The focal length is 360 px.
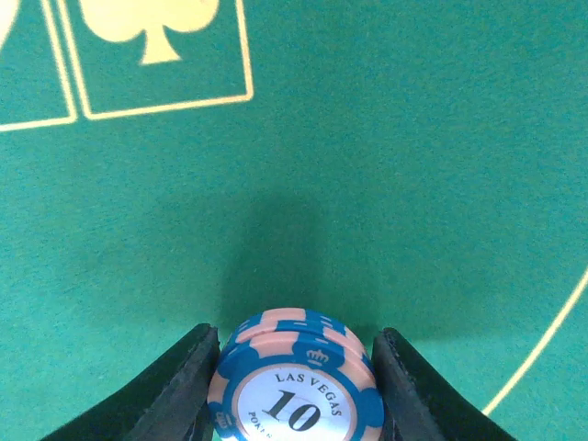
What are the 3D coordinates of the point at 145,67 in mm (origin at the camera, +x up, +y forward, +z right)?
(37, 87, -36)

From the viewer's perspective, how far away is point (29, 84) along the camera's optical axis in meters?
0.089

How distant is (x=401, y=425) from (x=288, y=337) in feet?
0.087

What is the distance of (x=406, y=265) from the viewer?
96 millimetres

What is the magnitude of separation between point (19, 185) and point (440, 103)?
0.364 ft

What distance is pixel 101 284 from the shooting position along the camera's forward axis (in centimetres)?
10.2

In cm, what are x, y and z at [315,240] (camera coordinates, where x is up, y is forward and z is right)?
(-0.5, 9.6, 0.6)

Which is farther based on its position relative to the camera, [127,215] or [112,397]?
[127,215]

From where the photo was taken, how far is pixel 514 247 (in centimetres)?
9.4

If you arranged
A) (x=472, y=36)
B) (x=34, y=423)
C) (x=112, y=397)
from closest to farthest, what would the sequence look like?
(x=112, y=397), (x=472, y=36), (x=34, y=423)

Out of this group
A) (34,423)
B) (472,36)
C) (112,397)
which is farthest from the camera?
(34,423)

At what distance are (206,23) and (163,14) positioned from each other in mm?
10

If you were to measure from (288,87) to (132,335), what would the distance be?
0.083 m

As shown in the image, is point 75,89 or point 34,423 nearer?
point 75,89

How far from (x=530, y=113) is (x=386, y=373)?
0.227 ft

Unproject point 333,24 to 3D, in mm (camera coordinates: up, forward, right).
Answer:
(45, 83, 9)

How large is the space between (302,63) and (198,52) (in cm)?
2.5

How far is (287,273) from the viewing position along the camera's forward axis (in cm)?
9.8

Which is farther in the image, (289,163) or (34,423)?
(34,423)

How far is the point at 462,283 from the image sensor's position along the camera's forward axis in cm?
9.7

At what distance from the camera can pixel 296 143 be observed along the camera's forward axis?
9.0cm

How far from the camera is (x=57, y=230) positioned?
0.099 m

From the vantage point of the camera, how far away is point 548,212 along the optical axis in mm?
91
